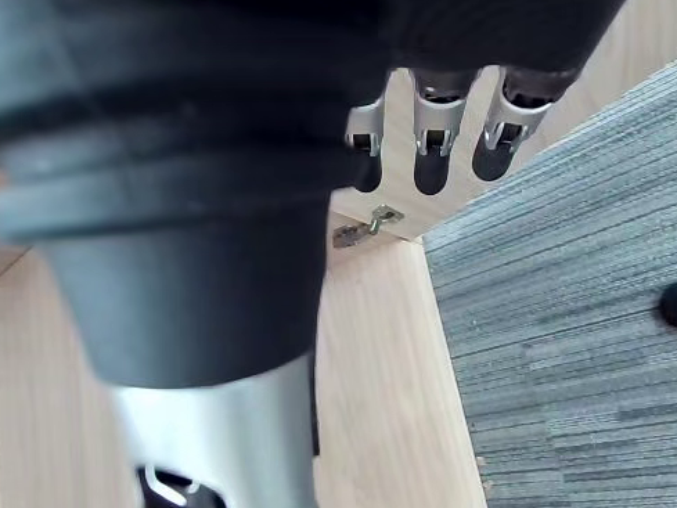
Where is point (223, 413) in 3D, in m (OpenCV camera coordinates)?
(-0.018, 0.025, 0.066)

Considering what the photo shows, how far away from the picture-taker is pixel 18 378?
0.464 m

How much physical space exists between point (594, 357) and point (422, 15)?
1.919 feet

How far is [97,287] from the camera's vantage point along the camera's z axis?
58 mm

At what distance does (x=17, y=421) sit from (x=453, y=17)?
571 millimetres

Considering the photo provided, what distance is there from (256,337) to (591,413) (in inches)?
23.70

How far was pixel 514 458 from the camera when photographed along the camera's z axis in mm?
563

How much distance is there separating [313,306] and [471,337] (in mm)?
610

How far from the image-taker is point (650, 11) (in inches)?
15.76

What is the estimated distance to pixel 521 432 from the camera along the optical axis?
56.3 centimetres

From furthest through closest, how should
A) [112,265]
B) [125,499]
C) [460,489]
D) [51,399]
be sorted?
[460,489]
[51,399]
[125,499]
[112,265]

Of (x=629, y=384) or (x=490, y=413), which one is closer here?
(x=629, y=384)

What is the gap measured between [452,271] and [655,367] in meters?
0.300

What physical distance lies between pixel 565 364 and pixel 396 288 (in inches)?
10.47

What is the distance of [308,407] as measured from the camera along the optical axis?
7.5 cm

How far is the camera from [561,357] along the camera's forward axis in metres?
0.546

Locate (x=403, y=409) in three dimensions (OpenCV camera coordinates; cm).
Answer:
(10.1, 24.0, 62.1)

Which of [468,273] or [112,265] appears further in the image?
[468,273]

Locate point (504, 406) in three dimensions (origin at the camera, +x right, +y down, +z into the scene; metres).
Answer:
(0.245, 0.225, 0.583)

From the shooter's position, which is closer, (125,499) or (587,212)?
(125,499)

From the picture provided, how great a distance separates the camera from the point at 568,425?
0.528 metres

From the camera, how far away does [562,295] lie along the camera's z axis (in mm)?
559

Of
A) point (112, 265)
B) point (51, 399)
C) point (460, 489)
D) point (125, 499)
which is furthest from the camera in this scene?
point (460, 489)
